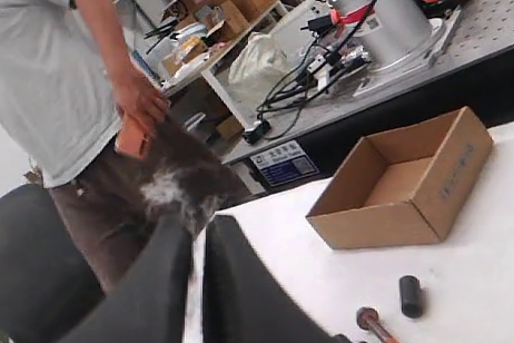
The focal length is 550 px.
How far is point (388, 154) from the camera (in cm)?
70.1
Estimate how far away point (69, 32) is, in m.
1.270
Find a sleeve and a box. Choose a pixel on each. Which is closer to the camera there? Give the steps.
Sleeve: pixel (409, 296), depth ~ 46.4 cm
Box: pixel (405, 182), depth ~ 63.8 cm
Depths: 46.4 < 63.8
Answer: sleeve
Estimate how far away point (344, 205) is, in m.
0.655
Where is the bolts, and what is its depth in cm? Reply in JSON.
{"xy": [383, 334], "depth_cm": 45.5}
